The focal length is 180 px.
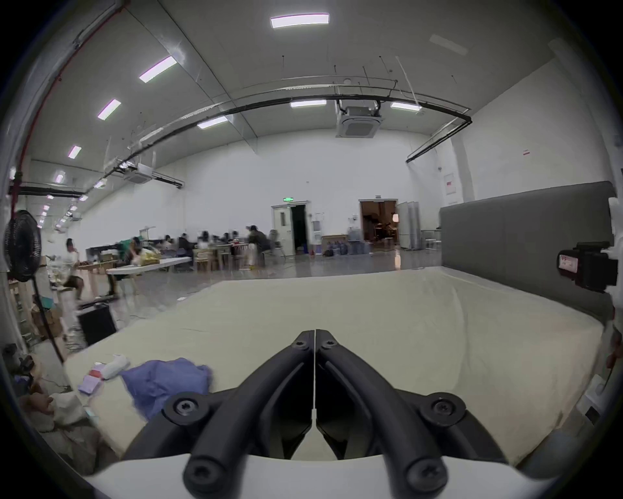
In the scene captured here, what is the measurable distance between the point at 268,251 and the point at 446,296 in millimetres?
5016

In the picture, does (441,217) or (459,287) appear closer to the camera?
(459,287)

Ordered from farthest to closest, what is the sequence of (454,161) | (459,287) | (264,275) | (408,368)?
(454,161) > (264,275) > (459,287) > (408,368)

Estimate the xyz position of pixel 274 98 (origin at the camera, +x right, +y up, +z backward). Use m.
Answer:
(-1.184, 4.744, -4.457)

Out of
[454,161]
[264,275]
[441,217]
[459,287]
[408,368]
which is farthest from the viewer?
[454,161]

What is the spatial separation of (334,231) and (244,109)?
17.538 feet

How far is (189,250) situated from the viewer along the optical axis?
5.056 metres

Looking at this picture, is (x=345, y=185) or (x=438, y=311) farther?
(x=345, y=185)

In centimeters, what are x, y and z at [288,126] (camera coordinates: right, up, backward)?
(-96.7, 506.4, -649.9)

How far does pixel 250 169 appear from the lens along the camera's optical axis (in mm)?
7156

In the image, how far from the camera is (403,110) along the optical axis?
16.724 ft

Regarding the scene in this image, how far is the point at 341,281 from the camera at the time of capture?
51.02 inches

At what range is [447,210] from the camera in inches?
48.10

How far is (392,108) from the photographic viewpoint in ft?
16.692

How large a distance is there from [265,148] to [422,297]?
8160 millimetres

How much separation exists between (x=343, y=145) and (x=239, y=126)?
4256 mm

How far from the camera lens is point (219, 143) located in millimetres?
6842

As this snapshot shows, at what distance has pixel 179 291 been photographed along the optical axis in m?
2.958

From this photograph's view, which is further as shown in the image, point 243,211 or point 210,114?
point 243,211

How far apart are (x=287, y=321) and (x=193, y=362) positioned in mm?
406

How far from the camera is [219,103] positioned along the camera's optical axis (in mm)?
3099

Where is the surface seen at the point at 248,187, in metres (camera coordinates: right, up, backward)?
(-2.670, 2.614, -7.230)

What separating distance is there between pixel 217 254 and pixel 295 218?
3.505m
